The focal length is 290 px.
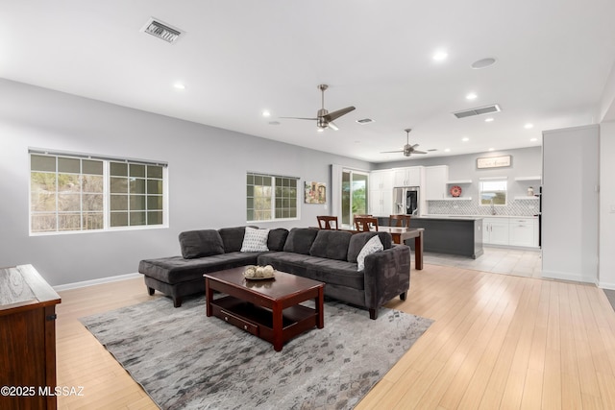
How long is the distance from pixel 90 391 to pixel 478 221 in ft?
23.5

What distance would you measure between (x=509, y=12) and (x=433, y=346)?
9.48 feet

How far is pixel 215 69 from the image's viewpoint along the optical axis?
3453 millimetres

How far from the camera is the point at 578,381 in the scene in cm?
210

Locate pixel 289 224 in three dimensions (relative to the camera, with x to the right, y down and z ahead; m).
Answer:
(-0.47, 0.51, 7.69)

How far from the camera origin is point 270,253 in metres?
4.59

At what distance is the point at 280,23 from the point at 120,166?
3.78m

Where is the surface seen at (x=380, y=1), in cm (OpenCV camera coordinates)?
(56, -158, 227)

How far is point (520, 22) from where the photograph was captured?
99.3 inches

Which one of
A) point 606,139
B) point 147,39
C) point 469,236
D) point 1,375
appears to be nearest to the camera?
point 1,375

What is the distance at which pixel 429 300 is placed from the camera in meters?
3.84

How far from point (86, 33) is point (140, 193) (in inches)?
114

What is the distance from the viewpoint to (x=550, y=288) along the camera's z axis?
4328 millimetres

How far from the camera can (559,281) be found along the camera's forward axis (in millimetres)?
4680

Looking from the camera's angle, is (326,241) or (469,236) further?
(469,236)

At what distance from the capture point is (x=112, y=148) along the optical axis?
462 cm

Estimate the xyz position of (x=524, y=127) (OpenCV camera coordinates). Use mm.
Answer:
(4400, -1580, 5934)

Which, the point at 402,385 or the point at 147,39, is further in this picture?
the point at 147,39

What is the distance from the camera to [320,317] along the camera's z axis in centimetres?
293

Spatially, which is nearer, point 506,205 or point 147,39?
point 147,39

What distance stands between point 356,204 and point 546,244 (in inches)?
227

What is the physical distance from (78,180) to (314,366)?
448 centimetres

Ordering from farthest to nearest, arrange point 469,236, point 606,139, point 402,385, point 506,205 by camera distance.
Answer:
point 506,205
point 469,236
point 606,139
point 402,385
